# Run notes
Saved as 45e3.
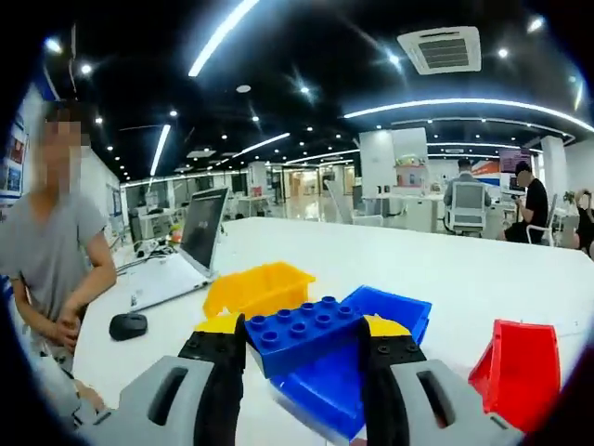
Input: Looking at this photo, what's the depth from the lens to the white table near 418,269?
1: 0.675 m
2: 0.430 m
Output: 2
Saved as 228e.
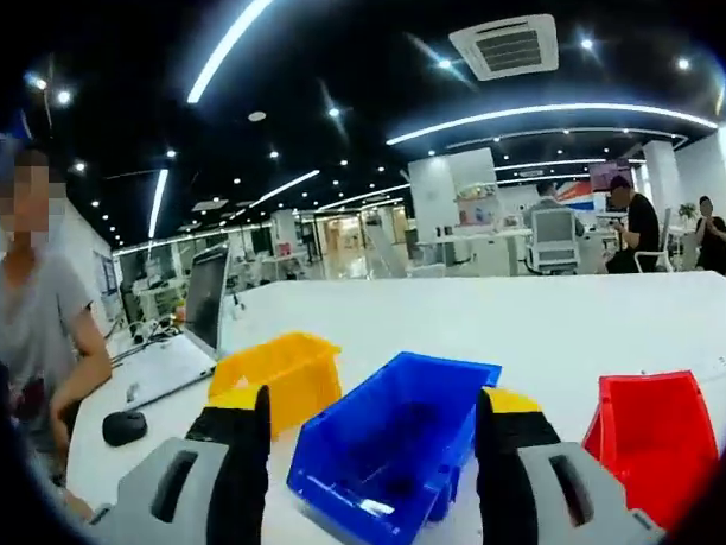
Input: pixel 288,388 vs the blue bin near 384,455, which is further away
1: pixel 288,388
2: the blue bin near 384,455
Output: 1
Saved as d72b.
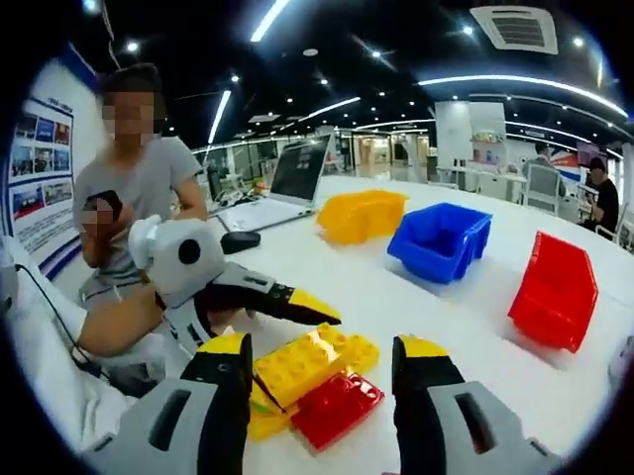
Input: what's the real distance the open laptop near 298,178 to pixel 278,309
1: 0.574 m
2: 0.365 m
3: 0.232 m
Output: 1
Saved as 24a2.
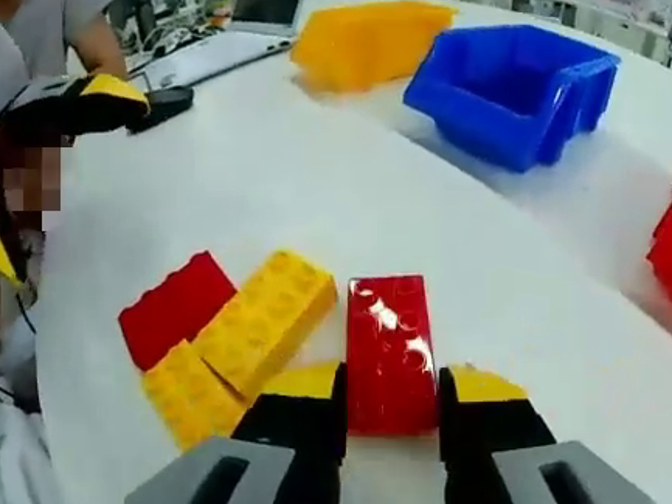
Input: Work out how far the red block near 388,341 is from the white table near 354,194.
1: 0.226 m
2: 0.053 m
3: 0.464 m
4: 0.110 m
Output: 4
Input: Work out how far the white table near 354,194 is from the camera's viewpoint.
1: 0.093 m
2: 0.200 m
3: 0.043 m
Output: 2
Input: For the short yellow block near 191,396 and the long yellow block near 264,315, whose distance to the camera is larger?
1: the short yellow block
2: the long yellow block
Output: 2
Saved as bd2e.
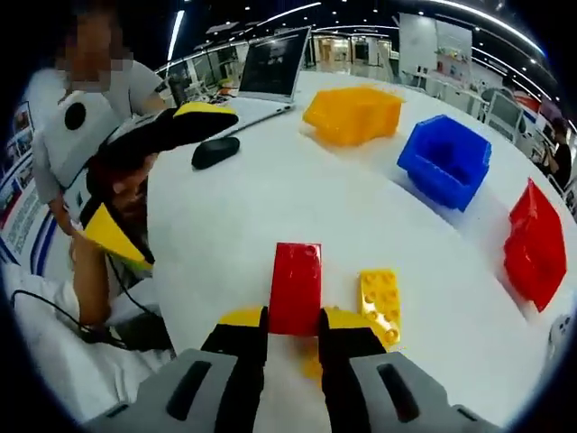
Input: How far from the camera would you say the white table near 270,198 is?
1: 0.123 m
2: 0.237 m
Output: 2
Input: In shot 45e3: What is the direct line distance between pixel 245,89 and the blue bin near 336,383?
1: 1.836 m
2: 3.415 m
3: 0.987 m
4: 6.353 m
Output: 2
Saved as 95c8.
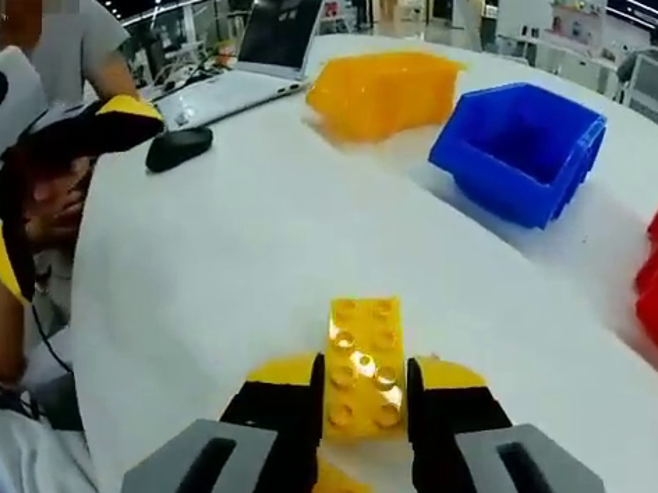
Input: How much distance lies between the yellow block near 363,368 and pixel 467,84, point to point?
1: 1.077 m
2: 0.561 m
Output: 2
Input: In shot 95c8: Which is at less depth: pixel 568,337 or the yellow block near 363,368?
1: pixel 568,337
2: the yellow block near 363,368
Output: 2
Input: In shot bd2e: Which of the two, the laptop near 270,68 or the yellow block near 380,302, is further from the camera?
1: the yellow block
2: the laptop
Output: 2
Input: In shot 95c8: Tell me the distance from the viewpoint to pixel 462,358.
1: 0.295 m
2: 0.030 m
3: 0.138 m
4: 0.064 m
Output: 3
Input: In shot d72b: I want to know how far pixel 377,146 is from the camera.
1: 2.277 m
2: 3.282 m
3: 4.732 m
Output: 3
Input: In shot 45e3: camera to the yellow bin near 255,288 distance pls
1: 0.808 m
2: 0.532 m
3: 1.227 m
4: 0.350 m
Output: 4
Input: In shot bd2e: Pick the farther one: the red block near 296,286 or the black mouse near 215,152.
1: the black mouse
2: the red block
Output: 1
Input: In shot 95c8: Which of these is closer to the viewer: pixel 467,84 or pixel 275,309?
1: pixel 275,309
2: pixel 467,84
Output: 1
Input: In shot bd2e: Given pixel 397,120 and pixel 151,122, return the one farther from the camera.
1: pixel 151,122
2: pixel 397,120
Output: 2
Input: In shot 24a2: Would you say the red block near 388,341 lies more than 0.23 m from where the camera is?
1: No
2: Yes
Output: 1
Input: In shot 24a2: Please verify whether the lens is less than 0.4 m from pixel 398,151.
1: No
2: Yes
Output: 2
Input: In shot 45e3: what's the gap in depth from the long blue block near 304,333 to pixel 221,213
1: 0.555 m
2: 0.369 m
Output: 2
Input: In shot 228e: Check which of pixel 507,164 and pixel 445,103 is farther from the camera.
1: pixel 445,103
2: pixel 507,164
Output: 2
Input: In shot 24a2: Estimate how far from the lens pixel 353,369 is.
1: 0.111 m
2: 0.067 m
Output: 1
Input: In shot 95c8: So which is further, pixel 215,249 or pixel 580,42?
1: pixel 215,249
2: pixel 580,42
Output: 2
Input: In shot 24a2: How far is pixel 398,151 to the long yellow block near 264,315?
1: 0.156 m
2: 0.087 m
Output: 1
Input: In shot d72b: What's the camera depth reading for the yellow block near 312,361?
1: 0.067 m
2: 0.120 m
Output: 2
